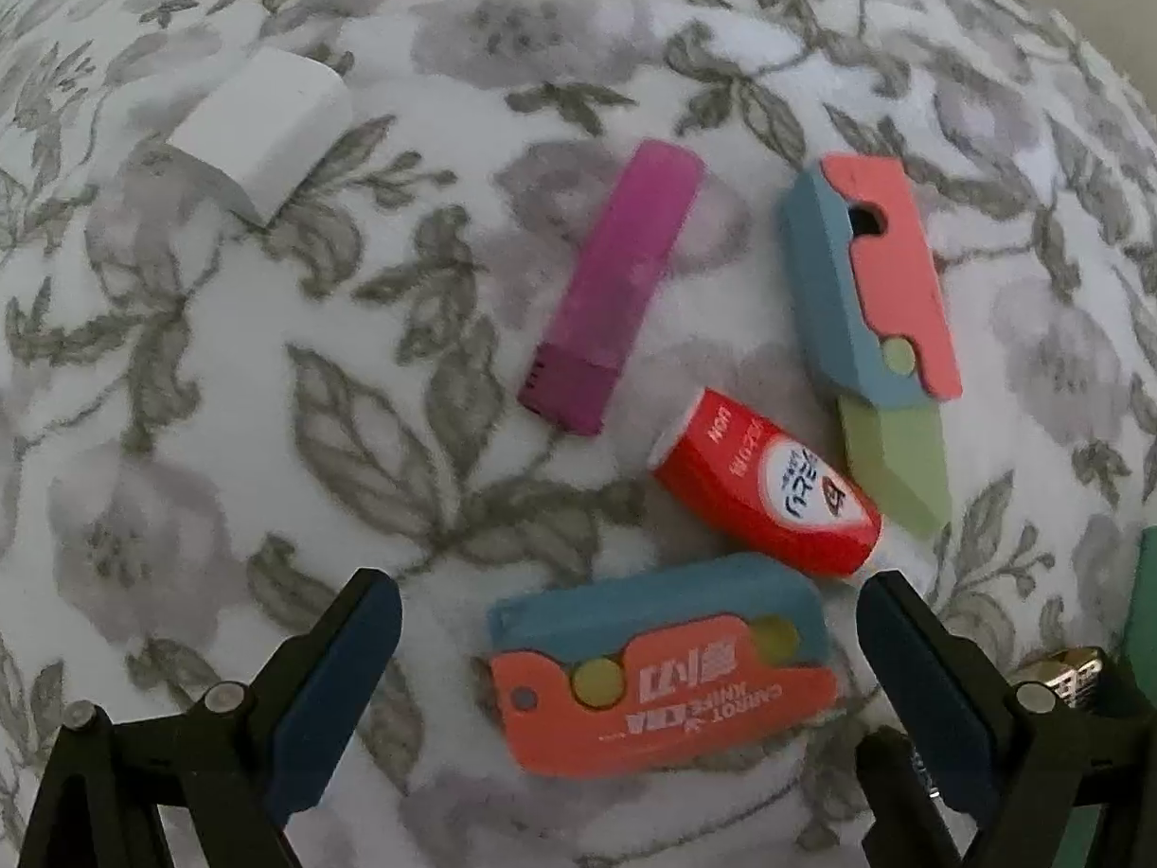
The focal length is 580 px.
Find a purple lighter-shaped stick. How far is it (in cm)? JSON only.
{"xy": [619, 300], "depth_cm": 13.3}
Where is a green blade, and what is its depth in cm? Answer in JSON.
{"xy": [898, 464], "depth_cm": 13.0}
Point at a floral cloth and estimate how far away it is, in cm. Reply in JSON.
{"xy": [250, 428], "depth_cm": 12.2}
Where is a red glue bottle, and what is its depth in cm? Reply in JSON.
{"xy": [766, 485], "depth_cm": 11.6}
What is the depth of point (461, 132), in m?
0.15
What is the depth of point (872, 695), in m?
0.13
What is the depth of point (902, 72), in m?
0.16
